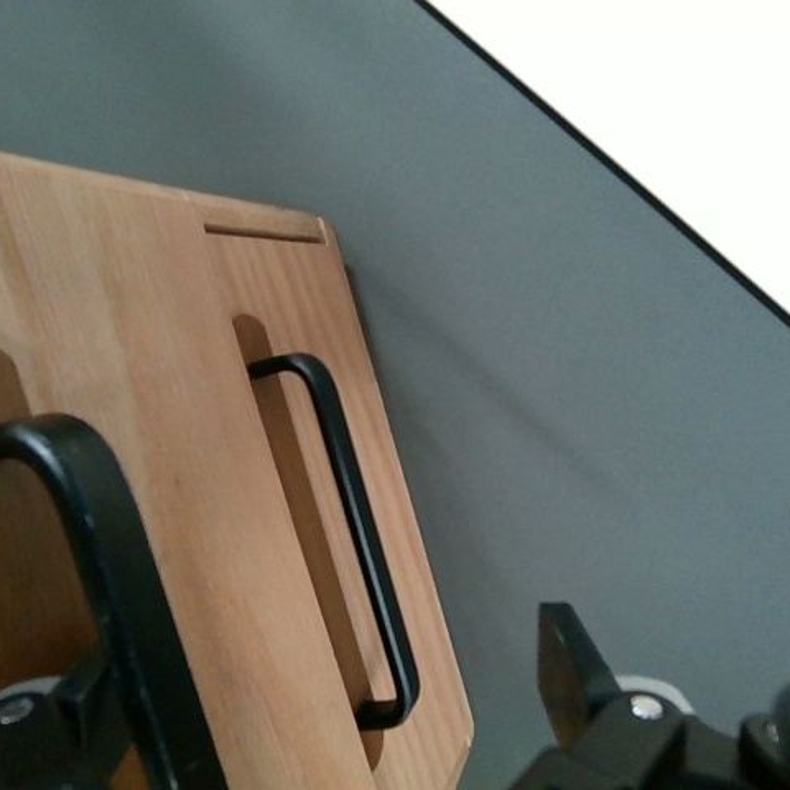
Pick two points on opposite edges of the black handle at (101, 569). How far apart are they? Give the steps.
True size: about 8.0 cm
Opposite edges: (11, 423), (216, 755)
Size in pixels = sqrt((216 - 11)^2 + (755 - 423)^2) = 390 px
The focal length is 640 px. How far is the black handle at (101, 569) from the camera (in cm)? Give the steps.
Distance = focal length * true size / size in pixels = 640 * 8.0 / 390 = 13.1 cm
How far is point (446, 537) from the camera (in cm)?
40.0
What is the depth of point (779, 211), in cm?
29.9
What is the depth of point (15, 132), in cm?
47.0
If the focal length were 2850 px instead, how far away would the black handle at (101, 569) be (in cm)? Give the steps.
Distance = focal length * true size / size in pixels = 2850 * 8.0 / 390 = 58.5 cm
